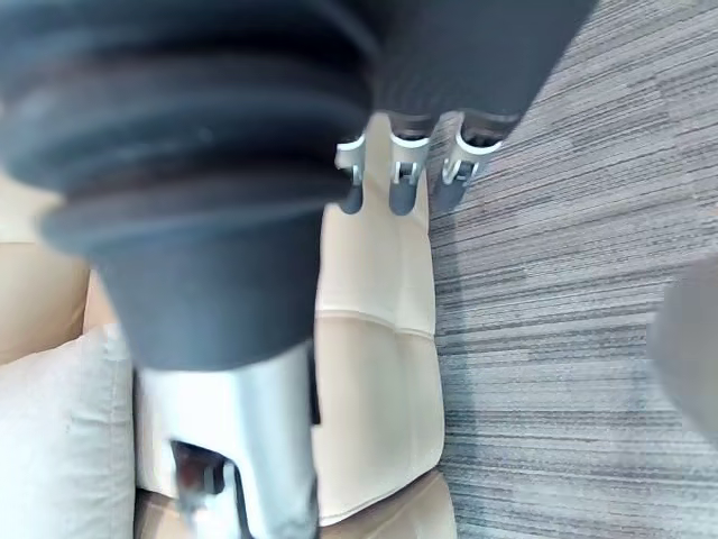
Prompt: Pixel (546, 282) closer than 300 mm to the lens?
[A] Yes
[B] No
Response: B

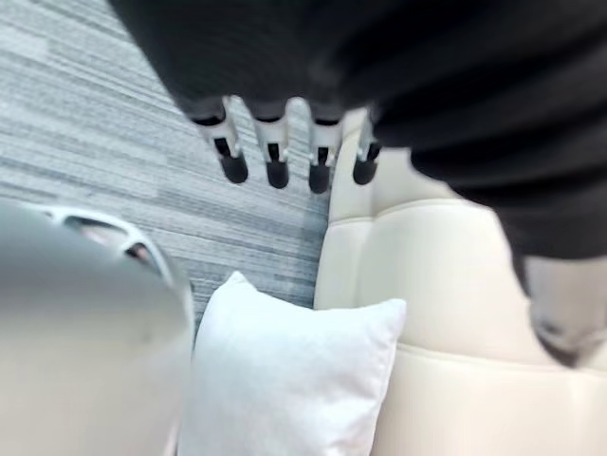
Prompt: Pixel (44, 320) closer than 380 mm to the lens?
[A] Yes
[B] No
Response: A

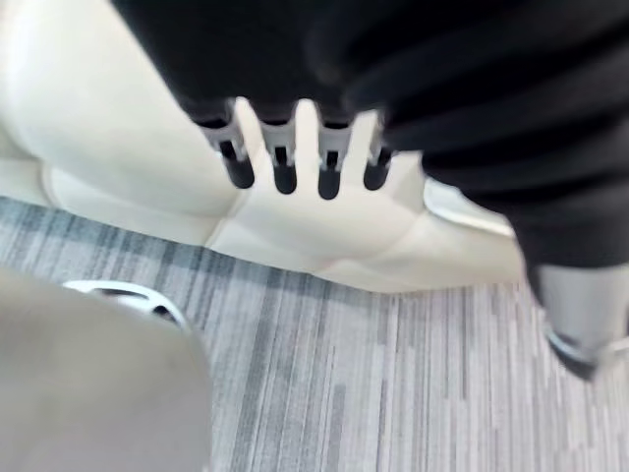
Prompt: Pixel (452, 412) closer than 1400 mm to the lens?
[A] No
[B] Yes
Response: B

